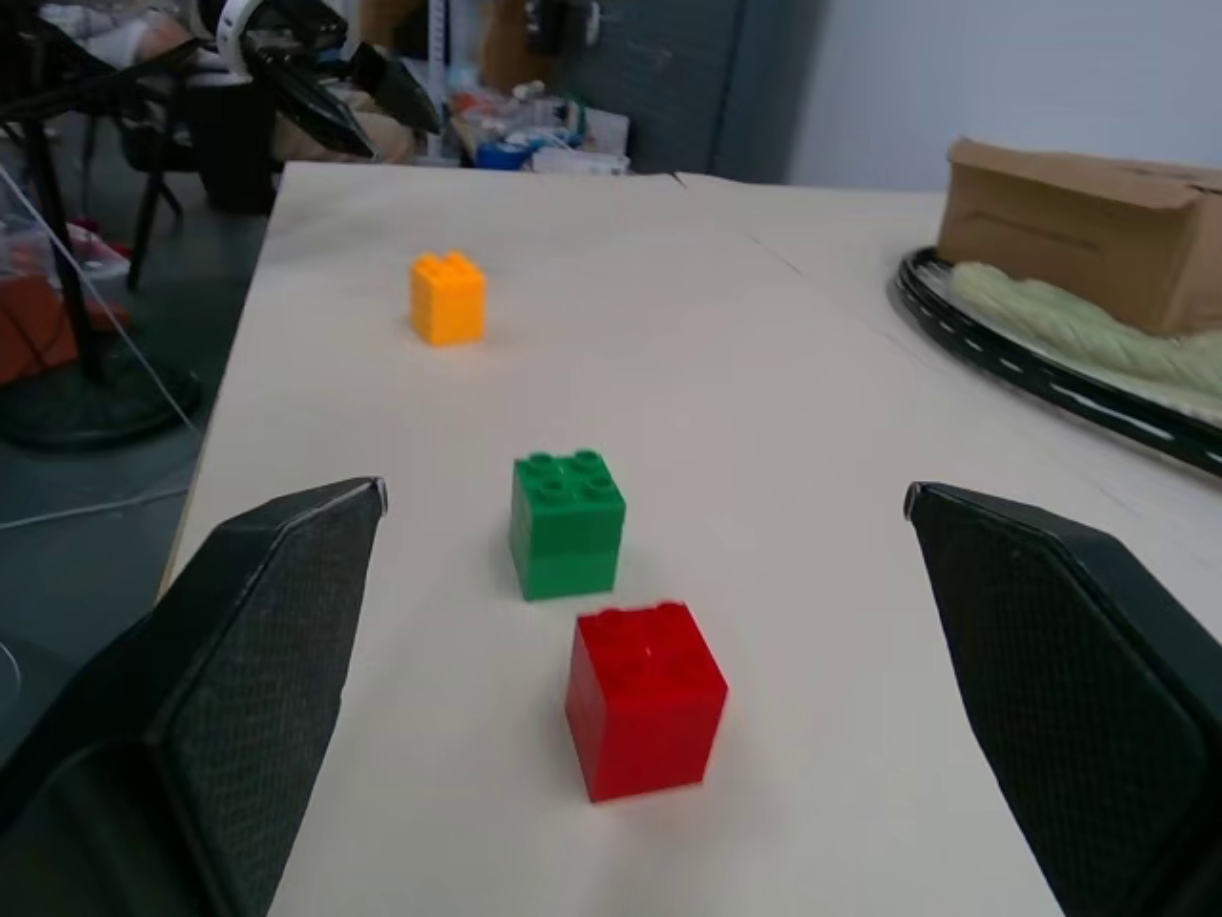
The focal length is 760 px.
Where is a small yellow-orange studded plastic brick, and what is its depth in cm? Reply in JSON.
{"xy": [447, 285], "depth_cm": 38.2}
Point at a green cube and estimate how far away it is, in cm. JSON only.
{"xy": [566, 516], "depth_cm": 22.6}
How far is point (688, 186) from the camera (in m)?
0.781
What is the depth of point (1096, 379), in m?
0.397
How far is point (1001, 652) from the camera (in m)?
0.078
